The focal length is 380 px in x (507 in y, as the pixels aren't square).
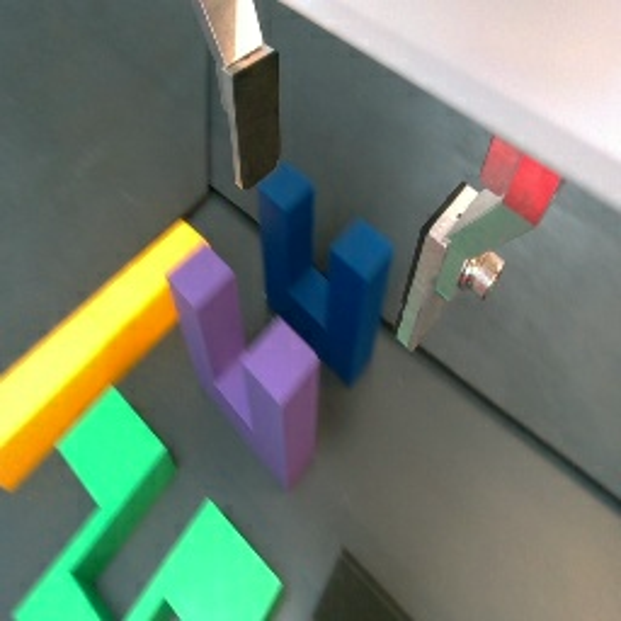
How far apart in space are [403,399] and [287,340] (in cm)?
13.8

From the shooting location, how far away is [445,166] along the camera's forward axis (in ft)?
0.98

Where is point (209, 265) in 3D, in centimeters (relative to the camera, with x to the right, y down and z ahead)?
(-5.8, -2.2, 23.8)

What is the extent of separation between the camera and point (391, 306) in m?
0.33

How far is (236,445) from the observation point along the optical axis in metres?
0.29

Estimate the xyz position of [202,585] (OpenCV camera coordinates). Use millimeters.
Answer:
(-58, 117, 216)

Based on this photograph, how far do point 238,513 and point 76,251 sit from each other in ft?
0.74

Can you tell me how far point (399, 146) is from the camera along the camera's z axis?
0.32m

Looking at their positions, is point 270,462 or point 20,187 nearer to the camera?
point 270,462

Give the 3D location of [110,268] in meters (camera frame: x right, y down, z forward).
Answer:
(-0.181, -0.032, 0.355)

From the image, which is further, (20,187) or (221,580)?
(20,187)

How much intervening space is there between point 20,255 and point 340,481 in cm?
29.2

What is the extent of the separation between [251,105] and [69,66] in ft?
0.97

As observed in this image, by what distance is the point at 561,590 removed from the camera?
0.797 ft

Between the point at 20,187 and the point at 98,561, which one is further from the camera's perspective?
the point at 20,187

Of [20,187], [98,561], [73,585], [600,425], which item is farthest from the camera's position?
[20,187]

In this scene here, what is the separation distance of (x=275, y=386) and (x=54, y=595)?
0.512 ft

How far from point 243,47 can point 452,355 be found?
0.25 m

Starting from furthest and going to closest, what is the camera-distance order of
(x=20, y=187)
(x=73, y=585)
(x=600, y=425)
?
1. (x=20, y=187)
2. (x=600, y=425)
3. (x=73, y=585)

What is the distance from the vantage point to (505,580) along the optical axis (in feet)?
0.81

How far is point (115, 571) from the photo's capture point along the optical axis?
246mm

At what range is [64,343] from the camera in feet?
0.93

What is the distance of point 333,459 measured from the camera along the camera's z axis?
0.28 m
